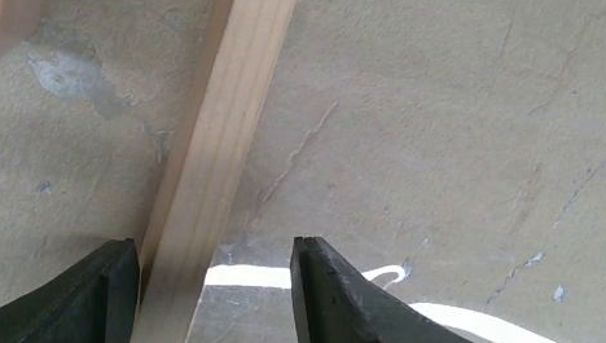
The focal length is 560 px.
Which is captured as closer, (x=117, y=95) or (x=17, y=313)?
(x=17, y=313)

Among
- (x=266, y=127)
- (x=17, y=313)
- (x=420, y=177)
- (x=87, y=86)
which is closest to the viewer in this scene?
(x=17, y=313)

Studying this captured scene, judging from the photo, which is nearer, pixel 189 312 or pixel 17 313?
pixel 17 313

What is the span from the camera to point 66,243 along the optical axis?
0.488 feet

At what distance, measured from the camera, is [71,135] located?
0.141 meters

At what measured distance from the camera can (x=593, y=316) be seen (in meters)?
0.234

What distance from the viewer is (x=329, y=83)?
0.165 m

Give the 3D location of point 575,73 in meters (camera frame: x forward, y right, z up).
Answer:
(0.197, 0.091, 0.033)

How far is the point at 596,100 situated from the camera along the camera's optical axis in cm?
20.4

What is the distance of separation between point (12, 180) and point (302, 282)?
0.261 feet

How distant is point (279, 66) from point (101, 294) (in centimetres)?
8.1

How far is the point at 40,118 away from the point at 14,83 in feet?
0.035

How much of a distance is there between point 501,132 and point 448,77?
0.098ft

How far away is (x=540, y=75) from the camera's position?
192 mm

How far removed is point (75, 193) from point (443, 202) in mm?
118

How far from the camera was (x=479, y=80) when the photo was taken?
0.603 ft

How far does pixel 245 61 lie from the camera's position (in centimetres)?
14.7

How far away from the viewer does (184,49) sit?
146mm

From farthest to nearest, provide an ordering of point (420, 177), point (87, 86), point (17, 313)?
1. point (420, 177)
2. point (87, 86)
3. point (17, 313)

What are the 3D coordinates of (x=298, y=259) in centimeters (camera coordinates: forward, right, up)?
(14.1, -0.2, -2.2)

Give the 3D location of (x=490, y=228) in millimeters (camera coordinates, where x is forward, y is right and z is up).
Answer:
(202, 65, -20)

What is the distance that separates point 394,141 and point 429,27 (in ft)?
0.118
